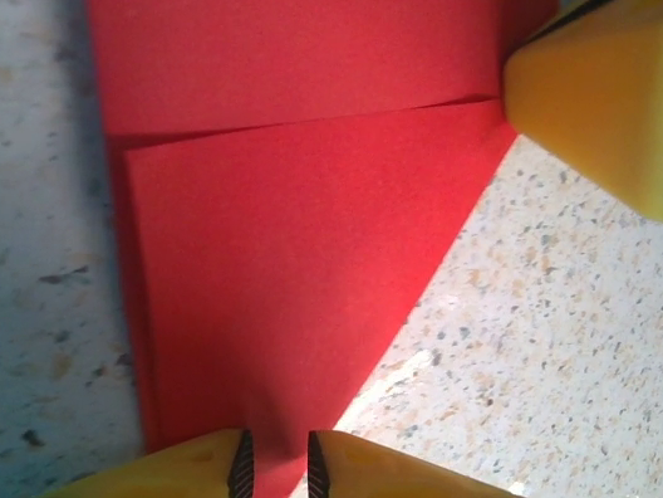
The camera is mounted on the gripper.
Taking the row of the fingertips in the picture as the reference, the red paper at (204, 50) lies above it.
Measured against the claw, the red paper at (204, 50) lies left.
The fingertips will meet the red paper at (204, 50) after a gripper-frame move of 0.5 inches to the left, 2.7 inches up and 0.5 inches forward.
